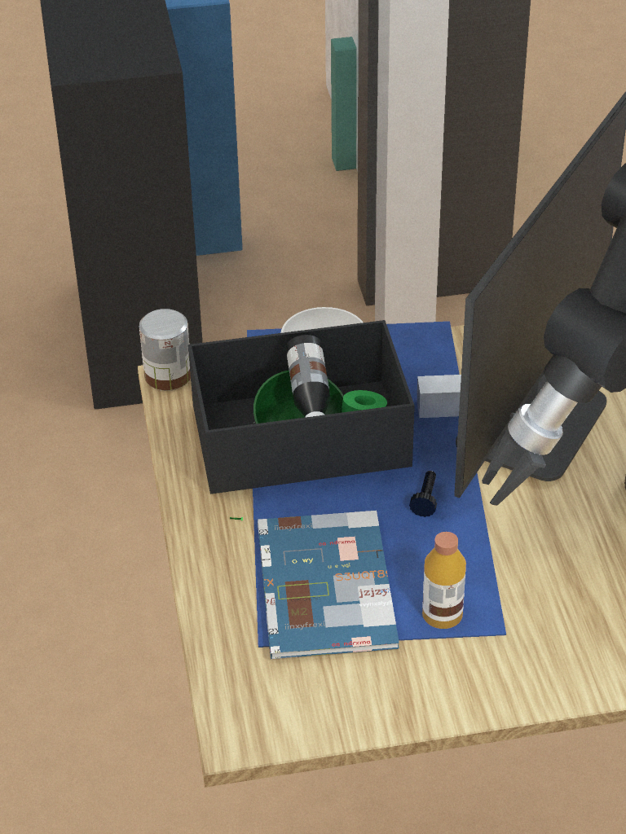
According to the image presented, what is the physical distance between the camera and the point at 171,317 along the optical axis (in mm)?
2591

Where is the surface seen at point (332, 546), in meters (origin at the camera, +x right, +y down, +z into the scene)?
(0.028, 0.181, 2.354)

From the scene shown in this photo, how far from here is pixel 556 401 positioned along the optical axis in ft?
6.598

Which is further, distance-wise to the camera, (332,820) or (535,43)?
(535,43)

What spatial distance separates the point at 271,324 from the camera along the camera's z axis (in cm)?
422.7

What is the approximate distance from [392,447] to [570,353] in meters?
0.538

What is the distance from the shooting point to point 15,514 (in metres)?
3.737

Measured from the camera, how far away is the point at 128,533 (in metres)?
3.687

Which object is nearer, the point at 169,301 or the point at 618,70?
the point at 169,301

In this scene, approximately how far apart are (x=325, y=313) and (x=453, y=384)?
0.281m

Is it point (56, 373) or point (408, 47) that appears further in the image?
point (56, 373)

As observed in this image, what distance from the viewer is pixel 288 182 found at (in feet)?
15.418

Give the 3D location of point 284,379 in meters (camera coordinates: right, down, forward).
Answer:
(-0.043, -0.057, 2.526)

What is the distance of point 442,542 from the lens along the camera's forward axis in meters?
2.178

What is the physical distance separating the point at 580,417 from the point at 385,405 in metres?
0.306

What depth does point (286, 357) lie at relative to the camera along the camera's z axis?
101.02 inches

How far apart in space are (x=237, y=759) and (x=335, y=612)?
261 millimetres
